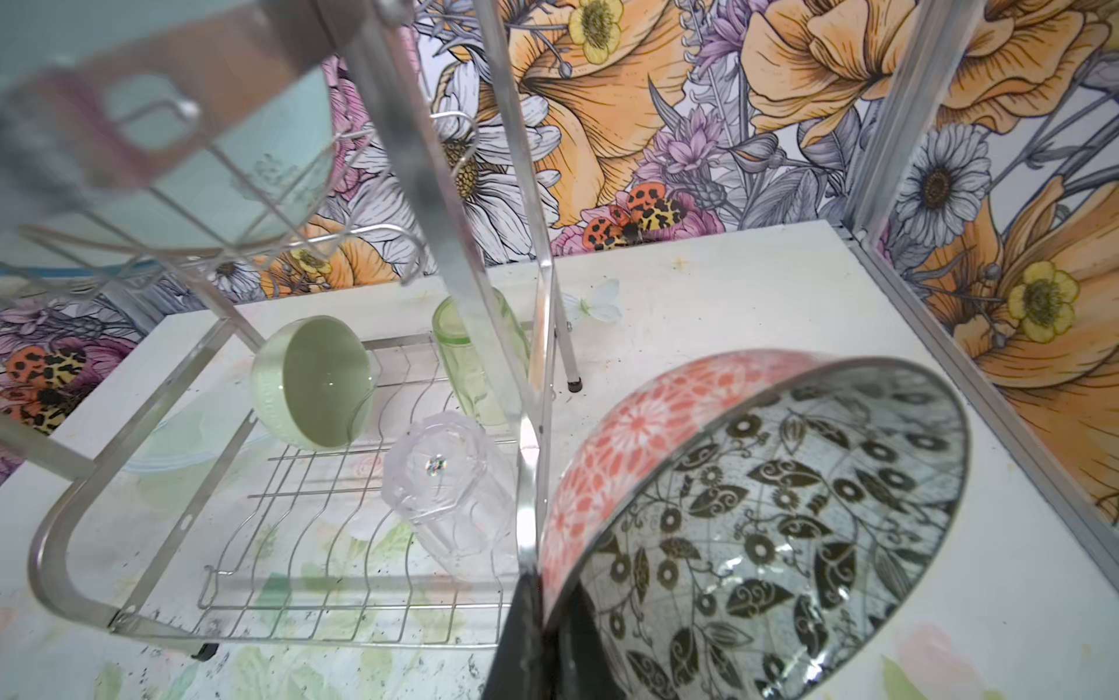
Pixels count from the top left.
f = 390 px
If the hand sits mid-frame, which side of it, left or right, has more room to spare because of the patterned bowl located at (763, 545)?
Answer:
left
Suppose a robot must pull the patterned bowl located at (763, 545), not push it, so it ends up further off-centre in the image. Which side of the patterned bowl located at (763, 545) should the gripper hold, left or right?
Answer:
right
